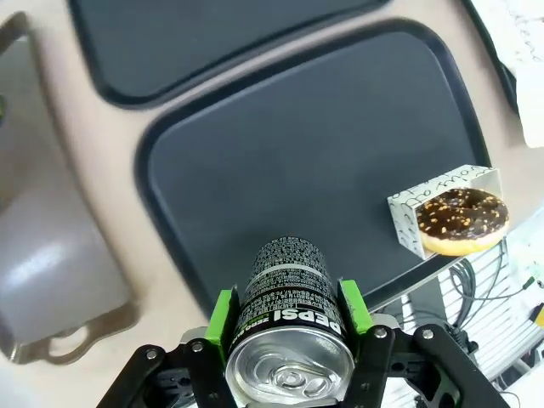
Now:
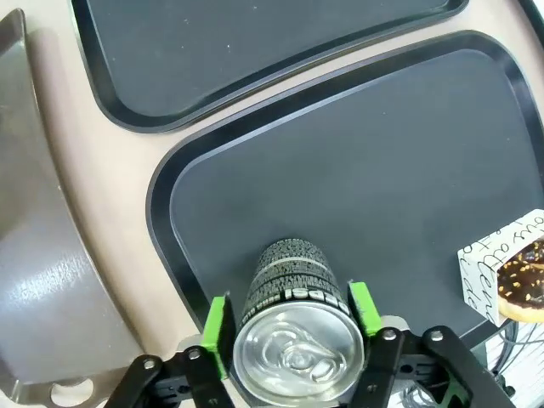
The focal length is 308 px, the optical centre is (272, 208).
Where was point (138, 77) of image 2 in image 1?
[123, 66]
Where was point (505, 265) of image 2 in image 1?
[426, 206]
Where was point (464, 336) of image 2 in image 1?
[403, 274]
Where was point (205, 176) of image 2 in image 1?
[177, 140]
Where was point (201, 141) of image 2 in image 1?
[174, 113]
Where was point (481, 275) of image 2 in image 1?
[405, 215]
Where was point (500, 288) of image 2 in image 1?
[421, 224]
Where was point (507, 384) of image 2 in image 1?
[470, 339]
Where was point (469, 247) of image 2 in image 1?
[397, 194]
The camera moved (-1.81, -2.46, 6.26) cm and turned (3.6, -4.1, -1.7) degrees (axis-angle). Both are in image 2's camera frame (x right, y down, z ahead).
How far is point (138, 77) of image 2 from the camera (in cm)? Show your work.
Same point in image 1: (123, 66)
Lens distortion: too large to triangulate
Depth ≈ 20.8 cm
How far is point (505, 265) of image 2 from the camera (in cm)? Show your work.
Same point in image 1: (426, 206)
Lens distortion: too large to triangulate
Depth ≈ 17.8 cm
